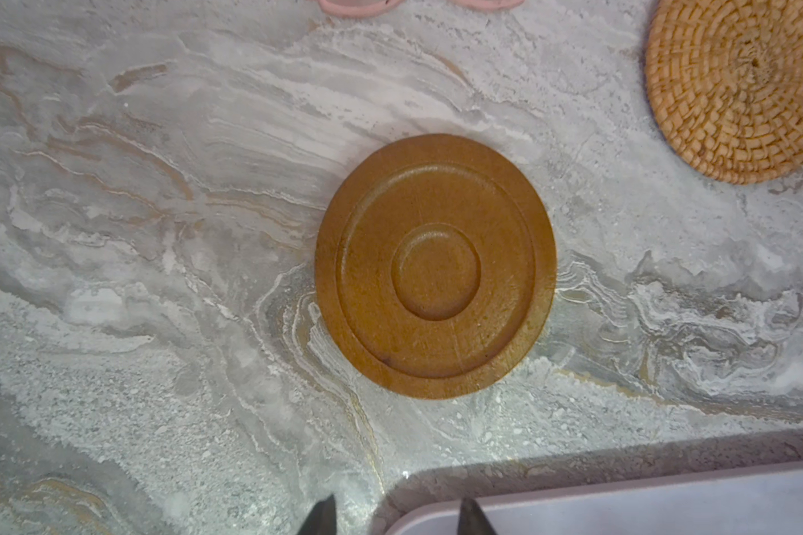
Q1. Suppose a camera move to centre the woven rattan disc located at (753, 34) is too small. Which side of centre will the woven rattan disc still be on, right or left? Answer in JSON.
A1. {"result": "right"}

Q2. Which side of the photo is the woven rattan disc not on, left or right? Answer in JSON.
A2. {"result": "left"}

